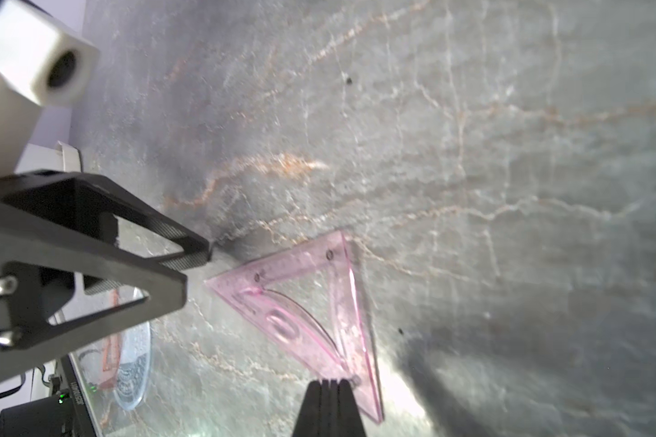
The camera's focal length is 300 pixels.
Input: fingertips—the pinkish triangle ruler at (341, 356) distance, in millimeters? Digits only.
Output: 32
